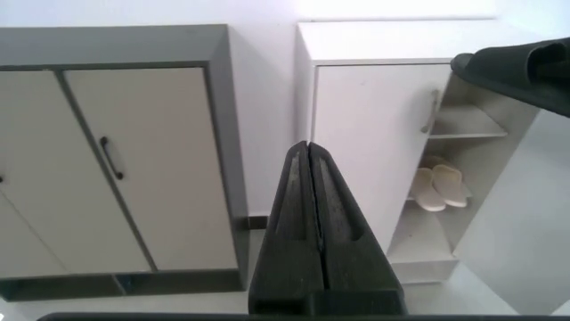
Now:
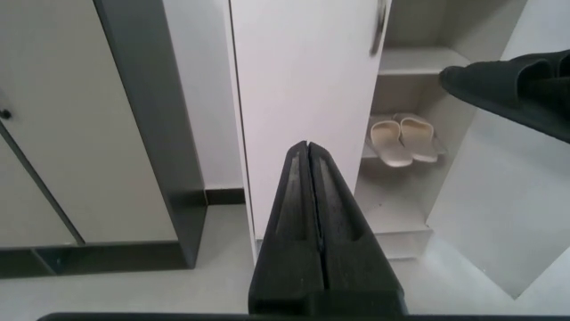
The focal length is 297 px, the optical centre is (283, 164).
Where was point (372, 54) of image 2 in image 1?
[424, 131]
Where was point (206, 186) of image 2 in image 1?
[250, 213]
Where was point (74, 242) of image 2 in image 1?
[149, 270]
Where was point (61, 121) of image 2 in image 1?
[161, 180]
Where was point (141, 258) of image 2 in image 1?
[201, 281]
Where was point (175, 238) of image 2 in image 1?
[236, 266]
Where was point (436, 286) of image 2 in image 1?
[460, 308]
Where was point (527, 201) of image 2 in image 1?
[547, 250]
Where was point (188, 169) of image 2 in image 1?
[243, 204]
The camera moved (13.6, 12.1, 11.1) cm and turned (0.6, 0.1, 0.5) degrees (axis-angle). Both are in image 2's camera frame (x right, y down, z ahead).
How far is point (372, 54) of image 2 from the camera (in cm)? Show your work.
Match in image 1: (424, 131)
Lens distortion: small
Corrected for the turn = (424, 131) rotated by (-0.6, -0.1, -0.5) degrees = (423, 133)
Disparity in y = 133 - 54 = 79 px
Pixels from centre = 133 - 164 = -31 px
Depth = (focal length * move down - pixels from centre * move ahead) / disparity = (297 * 12.1 - (-31) * 11.1) / 79 = (3593.7 - (-344.1)) / 79 = 3937.8 / 79 = 49.8 cm
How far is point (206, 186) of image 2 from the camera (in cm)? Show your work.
Match in image 1: (250, 213)
Lens distortion: small
Corrected for the turn = (250, 213) rotated by (-0.6, -0.1, -0.5) degrees = (250, 216)
Disparity in x = 250 - 206 = 44 px
Pixels from centre = 250 - 283 = -33 px
Depth = (focal length * move right - pixels from centre * move ahead) / disparity = (297 * 13.6 - (-33) * 11.1) / 44 = (4039.2 - (-366.3)) / 44 = 4405.5 / 44 = 100.1 cm
